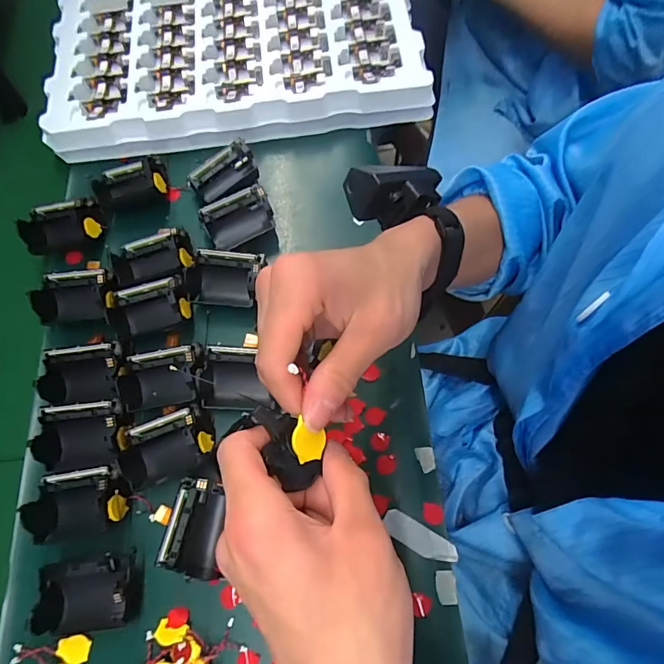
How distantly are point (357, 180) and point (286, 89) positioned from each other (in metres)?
0.256

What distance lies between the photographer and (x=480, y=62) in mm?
738

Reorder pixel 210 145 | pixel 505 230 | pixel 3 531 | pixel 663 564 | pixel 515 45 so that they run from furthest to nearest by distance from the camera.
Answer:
pixel 515 45 > pixel 210 145 > pixel 3 531 > pixel 505 230 > pixel 663 564

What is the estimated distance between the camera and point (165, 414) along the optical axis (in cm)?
35.6

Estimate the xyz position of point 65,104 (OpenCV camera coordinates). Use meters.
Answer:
(-0.303, -0.256, 0.481)

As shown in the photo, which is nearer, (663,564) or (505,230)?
(663,564)

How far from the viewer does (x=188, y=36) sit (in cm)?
52.3

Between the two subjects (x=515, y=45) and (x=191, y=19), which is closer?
(x=191, y=19)

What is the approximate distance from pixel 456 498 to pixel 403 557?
14.9 cm

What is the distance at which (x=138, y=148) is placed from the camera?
0.485 metres

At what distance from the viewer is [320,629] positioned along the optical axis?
0.498 feet

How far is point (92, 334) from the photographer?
400 millimetres

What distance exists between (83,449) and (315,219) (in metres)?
0.322

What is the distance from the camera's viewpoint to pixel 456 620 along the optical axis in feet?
1.042

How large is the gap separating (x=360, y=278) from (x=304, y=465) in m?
0.099

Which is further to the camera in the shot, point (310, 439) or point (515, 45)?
point (515, 45)

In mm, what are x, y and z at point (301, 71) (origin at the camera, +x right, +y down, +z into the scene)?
(-36, -294, 501)

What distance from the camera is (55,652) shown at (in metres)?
0.300

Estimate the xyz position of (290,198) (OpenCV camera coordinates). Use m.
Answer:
(-0.046, -0.144, 0.471)

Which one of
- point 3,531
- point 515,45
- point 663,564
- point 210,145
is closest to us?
point 663,564

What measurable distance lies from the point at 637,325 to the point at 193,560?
13.40 inches

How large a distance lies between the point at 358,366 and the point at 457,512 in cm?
33.1

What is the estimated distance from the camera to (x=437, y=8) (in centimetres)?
69.9
